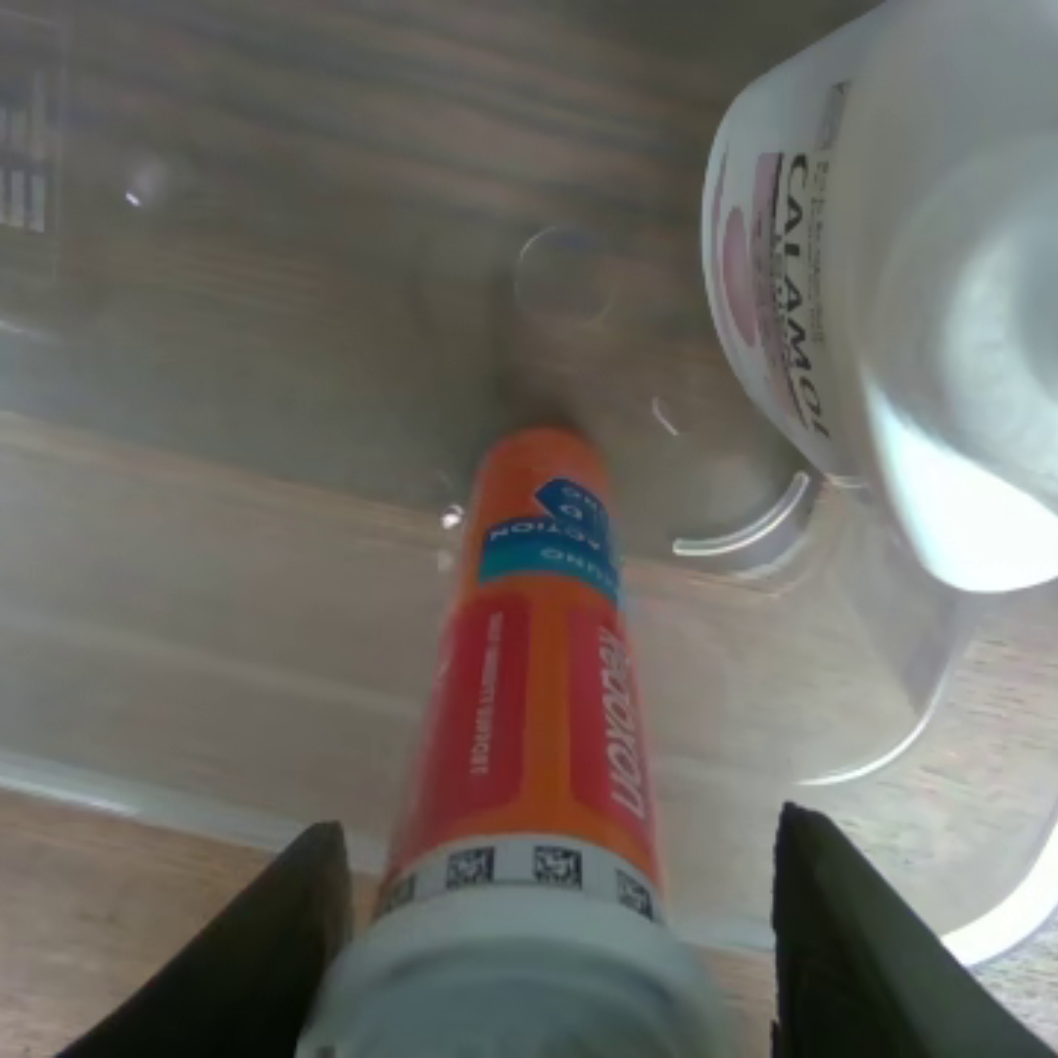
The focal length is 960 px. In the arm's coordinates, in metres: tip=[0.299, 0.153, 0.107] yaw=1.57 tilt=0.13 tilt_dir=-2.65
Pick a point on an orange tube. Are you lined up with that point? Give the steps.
Orange tube: at (539, 677)
Going straight down, the gripper lands at: (560, 522)
Offset right in the image ≈ 0.001 m
Offset up in the image ≈ 0.016 m, ignoring height (the point only appears below the landing spot because of the viewpoint)
Image right, in the arm's axes = (cos(yaw), sin(yaw)) = (cos(1.57), sin(1.57)) = (0.001, 1.000)
Image up, in the arm's axes = (-sin(yaw), cos(yaw)) = (-1.000, 0.001)
Move = offset right * image right + offset up * image up = 0.001 * (0.001, 1.000) + 0.016 * (-1.000, 0.001) = (-0.016, 0.001) m
Goal = tip + move = (0.299, 0.153) + (-0.016, 0.001) = (0.283, 0.154) m
Length of the move = sqrt((-0.016)^2 + 0.001^2) = 0.016 m
Lined up (within 0.02 m)? 0.016 < 0.02, so yes
